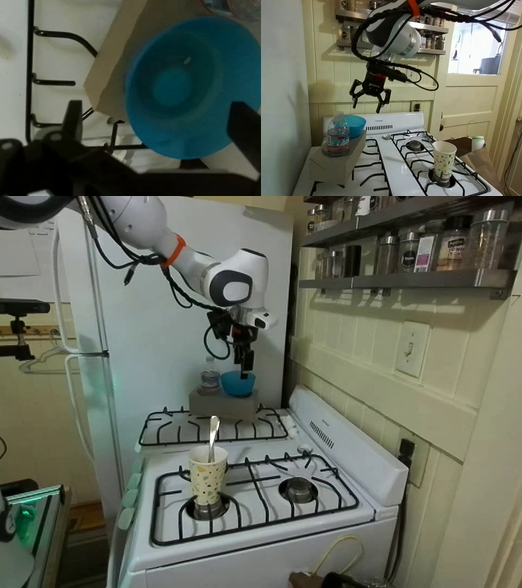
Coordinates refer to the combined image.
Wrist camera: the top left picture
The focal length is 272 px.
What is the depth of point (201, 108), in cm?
27.4
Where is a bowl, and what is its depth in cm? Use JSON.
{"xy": [190, 92], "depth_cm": 27.8}
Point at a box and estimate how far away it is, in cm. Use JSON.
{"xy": [120, 48], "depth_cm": 26.1}
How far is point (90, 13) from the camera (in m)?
0.349
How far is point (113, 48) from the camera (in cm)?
27.9
